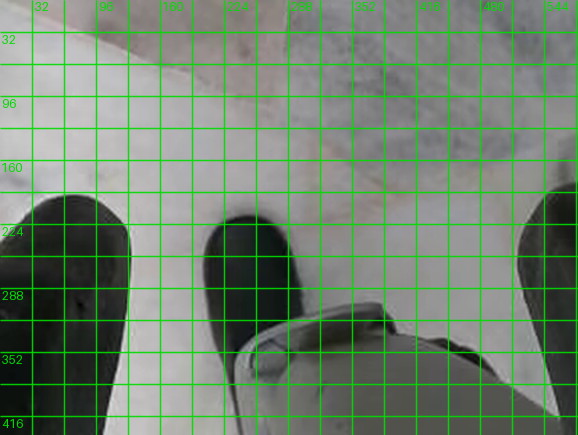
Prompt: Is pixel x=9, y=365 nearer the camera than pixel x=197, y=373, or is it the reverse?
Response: Pixel x=9, y=365

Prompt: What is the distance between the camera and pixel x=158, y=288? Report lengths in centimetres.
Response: Approx. 61.8 centimetres

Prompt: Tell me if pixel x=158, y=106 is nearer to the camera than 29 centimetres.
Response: No

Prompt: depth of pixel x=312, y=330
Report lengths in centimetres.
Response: Approx. 32.5 centimetres

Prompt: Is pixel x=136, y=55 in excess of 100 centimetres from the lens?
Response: No

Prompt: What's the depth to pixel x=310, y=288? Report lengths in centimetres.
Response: Approx. 62.8 centimetres

